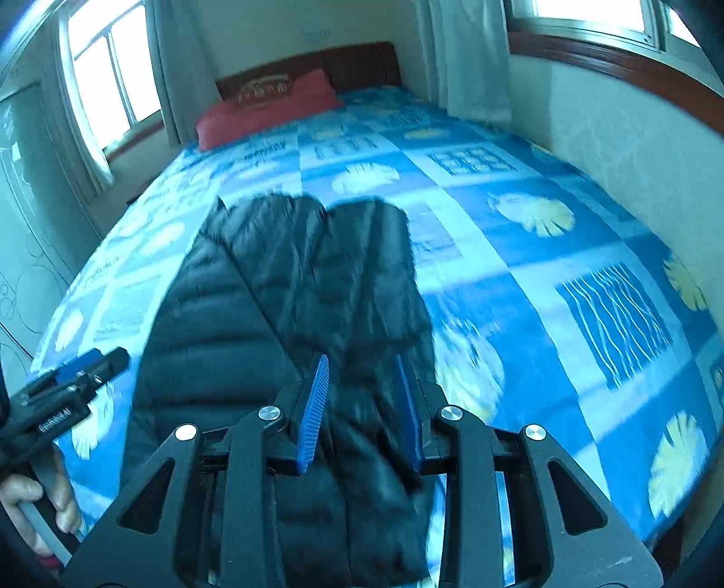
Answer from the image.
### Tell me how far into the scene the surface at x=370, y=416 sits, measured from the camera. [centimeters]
18.5 centimeters

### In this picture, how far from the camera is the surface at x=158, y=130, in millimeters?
1324 millimeters

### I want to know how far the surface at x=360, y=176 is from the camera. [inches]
21.3 inches

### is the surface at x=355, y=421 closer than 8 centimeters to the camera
Nope

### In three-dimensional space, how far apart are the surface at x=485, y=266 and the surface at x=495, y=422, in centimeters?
18.6 centimeters

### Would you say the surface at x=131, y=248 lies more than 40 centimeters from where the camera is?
Yep

